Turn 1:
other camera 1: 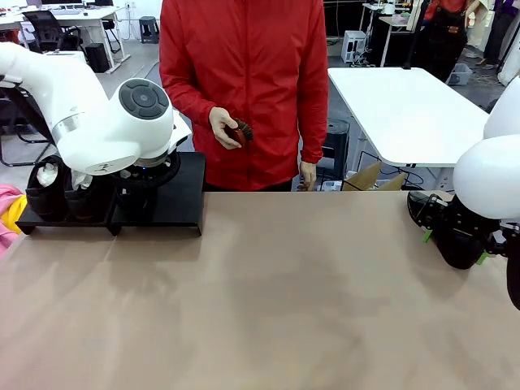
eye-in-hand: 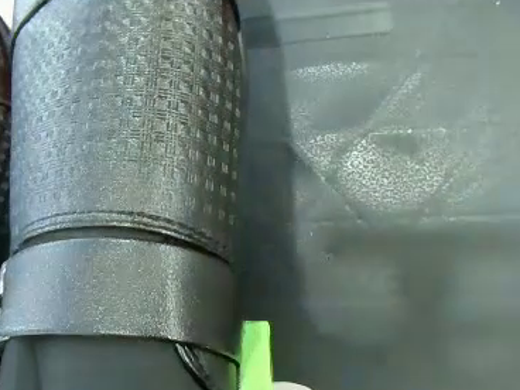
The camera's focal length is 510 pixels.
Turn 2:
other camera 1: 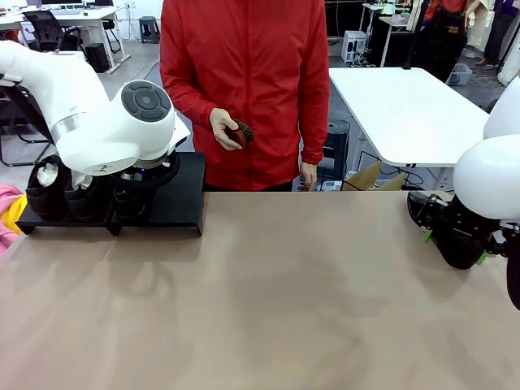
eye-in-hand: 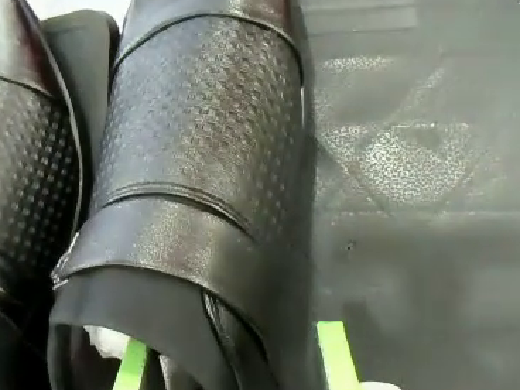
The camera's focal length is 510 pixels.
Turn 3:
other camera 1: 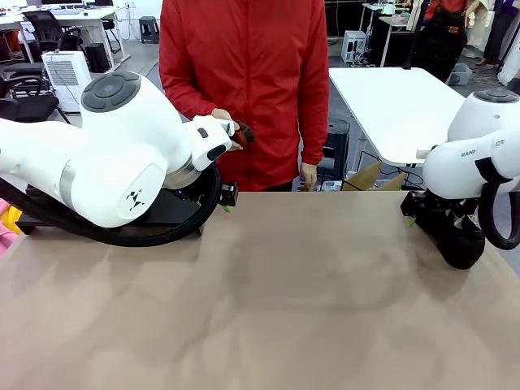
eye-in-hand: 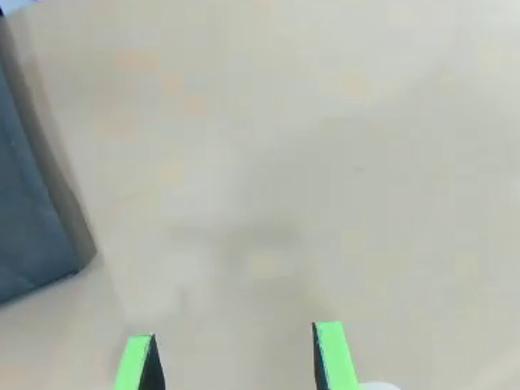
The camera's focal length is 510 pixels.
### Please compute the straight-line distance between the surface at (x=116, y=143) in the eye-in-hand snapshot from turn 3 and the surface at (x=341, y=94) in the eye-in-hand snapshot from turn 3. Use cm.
15.9

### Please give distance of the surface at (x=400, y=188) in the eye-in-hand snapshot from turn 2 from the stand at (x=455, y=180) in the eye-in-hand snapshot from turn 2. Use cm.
2.3

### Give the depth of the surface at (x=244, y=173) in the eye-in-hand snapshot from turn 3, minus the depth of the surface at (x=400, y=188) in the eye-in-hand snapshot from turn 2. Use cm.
13.2

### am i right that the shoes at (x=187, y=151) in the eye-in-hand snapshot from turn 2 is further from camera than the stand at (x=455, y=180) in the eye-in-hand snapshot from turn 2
no

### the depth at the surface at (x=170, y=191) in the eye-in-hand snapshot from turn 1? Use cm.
11.5

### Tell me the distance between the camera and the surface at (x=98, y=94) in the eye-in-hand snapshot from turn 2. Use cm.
24.2

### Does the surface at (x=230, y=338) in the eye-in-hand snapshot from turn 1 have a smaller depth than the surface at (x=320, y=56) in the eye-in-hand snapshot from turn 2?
yes

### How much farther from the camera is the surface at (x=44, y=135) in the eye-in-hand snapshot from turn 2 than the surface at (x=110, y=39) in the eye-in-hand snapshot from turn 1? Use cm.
9.6

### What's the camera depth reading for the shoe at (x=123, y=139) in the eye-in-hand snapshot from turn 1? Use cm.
11.6

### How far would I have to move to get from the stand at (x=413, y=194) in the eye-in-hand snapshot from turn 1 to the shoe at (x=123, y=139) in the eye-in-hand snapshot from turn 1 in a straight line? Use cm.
12.6

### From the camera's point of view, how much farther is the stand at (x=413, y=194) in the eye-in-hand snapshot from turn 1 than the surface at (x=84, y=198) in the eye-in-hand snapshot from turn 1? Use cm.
8.8

